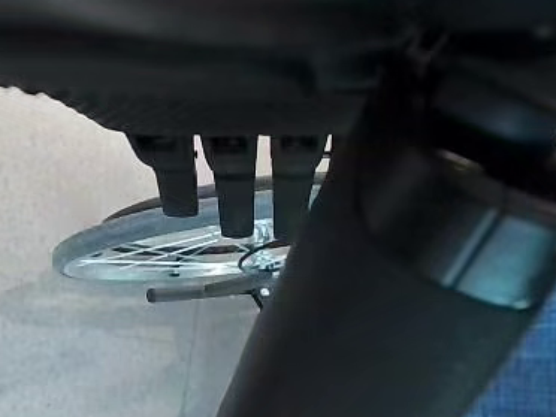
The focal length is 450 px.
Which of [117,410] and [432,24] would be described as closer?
[432,24]

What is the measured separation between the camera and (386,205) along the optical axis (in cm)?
5.0

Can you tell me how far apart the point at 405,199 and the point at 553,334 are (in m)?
0.376

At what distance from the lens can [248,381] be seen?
0.210ft

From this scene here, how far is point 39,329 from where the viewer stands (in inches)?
23.36

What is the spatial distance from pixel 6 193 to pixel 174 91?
65.3 cm

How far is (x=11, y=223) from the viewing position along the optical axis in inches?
23.79

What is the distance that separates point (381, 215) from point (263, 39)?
0.077 feet

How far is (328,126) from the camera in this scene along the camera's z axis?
73 mm

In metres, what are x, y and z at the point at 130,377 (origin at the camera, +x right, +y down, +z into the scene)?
(-0.233, 0.265, 0.675)

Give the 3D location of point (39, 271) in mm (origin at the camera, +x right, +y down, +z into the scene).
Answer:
(-333, 87, 615)

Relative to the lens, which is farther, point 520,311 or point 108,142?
point 108,142

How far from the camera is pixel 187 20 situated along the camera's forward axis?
0.166 ft

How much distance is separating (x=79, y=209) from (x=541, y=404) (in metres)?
0.631

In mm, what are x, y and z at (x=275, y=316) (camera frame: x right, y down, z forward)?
(0, 15, 60)

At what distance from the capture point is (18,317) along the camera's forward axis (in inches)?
22.74

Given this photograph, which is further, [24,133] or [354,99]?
[24,133]

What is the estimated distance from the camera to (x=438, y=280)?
0.049m

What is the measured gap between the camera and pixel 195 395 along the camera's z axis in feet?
2.498

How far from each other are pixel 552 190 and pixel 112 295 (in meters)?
0.712

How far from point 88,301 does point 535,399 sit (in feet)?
1.895
